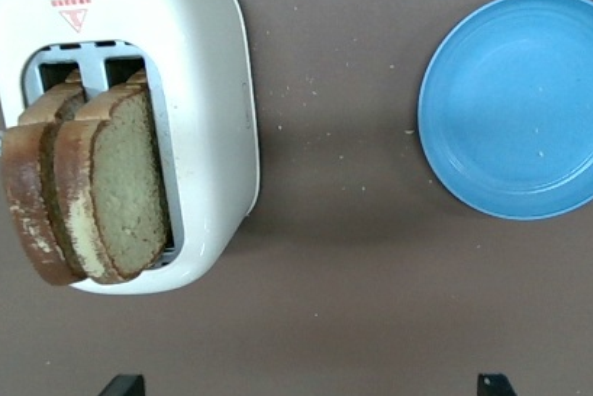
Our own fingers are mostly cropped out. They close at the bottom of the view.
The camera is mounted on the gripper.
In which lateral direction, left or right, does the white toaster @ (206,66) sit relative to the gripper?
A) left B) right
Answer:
A
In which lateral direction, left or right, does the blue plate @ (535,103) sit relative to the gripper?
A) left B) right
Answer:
B
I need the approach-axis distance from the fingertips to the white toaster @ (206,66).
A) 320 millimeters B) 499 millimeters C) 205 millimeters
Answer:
C
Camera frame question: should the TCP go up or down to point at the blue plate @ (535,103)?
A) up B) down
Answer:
A
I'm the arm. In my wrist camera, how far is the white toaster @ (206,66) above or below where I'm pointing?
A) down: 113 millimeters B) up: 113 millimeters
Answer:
B
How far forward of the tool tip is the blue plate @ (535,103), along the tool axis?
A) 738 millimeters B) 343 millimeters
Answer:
B
